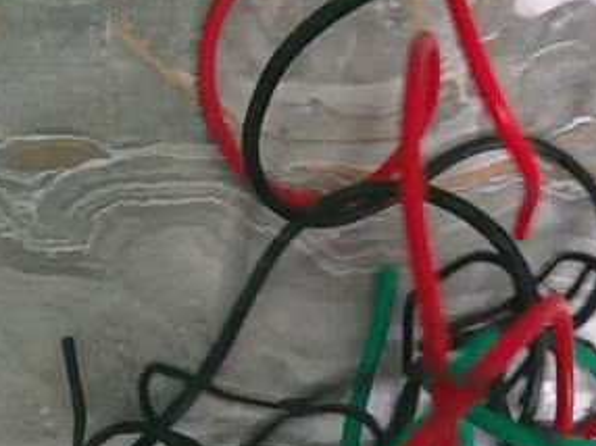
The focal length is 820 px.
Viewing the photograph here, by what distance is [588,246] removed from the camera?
15.1 centimetres

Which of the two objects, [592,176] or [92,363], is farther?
[592,176]

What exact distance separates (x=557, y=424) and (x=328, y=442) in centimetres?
4.2

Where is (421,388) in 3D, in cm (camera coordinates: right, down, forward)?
(2.2, 2.9, 14.3)

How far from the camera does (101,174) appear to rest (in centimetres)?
12.8

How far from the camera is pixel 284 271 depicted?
136mm

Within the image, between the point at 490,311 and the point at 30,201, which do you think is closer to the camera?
the point at 30,201

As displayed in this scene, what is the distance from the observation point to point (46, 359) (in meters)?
0.127

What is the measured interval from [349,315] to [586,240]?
1.87 inches

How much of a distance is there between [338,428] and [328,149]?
4.8cm

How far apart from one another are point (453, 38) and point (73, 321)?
79mm

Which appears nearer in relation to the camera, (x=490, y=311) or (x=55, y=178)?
(x=55, y=178)

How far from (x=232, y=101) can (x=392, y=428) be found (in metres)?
0.062

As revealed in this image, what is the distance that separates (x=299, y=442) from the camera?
0.454 ft

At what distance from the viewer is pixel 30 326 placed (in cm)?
12.6

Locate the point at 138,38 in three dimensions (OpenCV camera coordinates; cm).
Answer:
(-2.5, -2.8, 12.8)

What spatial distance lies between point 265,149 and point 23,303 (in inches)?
1.78

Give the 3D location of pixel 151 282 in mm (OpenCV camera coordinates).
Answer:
(-23, 10, 131)

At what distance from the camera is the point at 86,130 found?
127mm

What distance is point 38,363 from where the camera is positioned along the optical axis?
127 millimetres

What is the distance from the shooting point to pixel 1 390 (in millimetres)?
125
